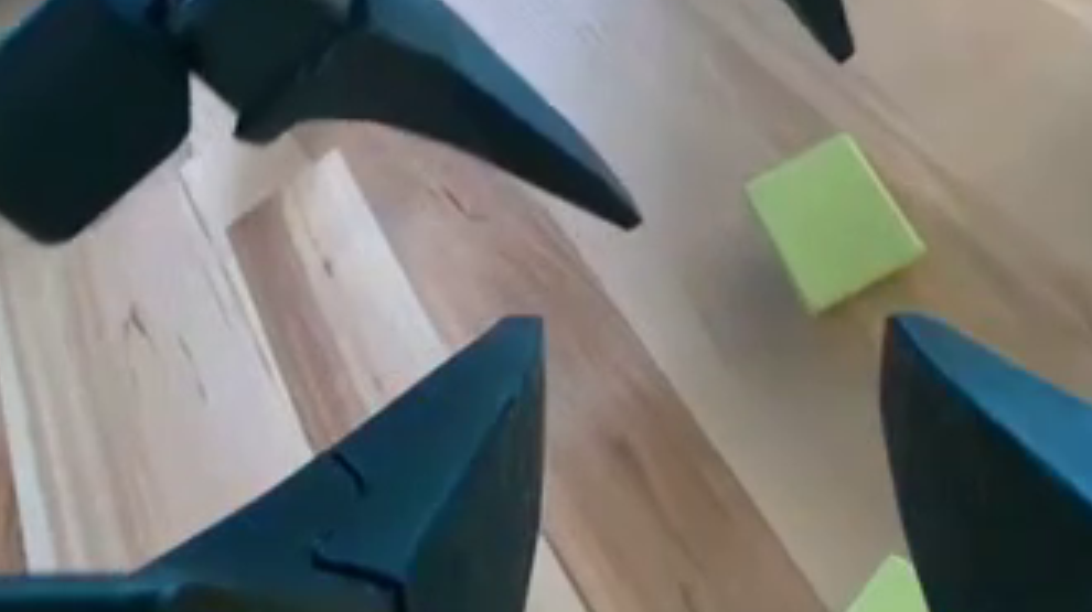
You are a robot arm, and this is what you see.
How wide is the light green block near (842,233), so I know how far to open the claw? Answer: about 3.0 cm
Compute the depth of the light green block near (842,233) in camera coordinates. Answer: about 26.1 cm
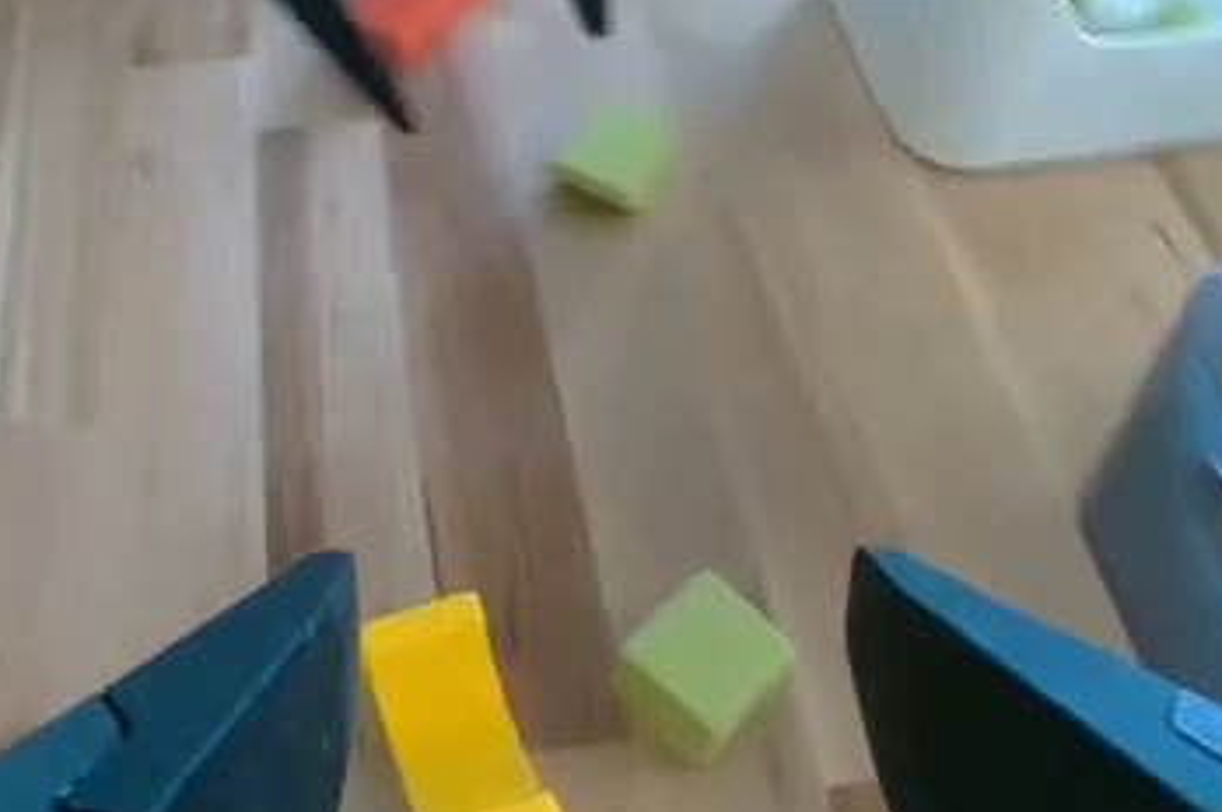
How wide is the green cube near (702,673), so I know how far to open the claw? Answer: about 3.1 cm
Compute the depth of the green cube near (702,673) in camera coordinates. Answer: about 26.5 cm
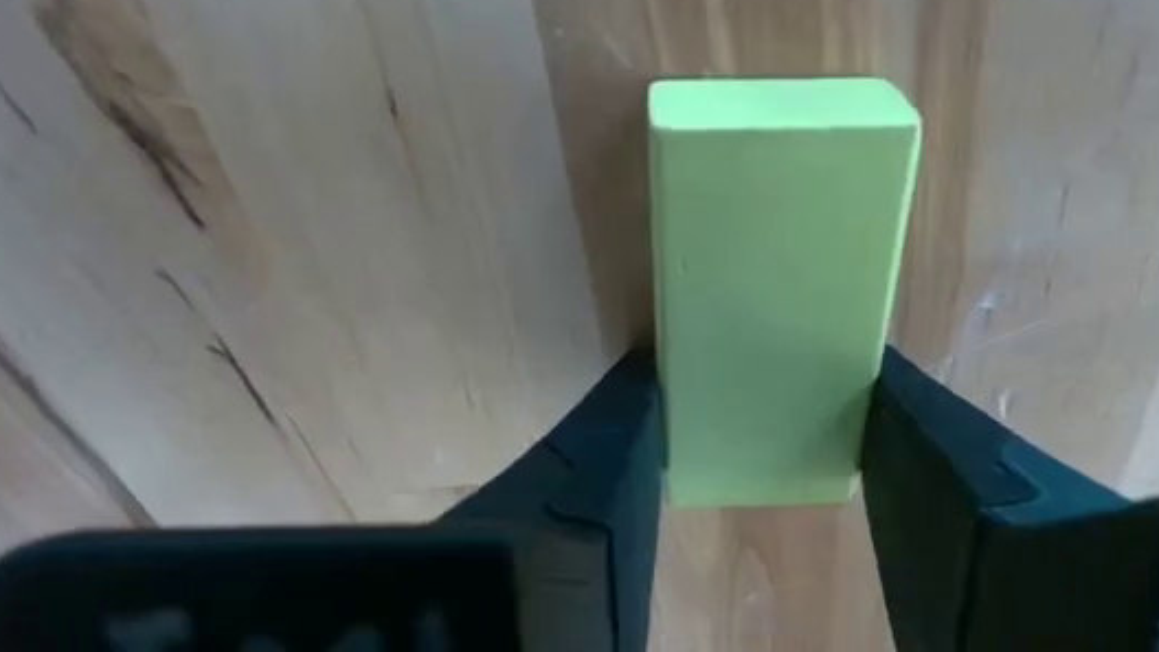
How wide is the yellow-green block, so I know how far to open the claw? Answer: about 2.8 cm
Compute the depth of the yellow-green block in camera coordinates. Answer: about 7.6 cm
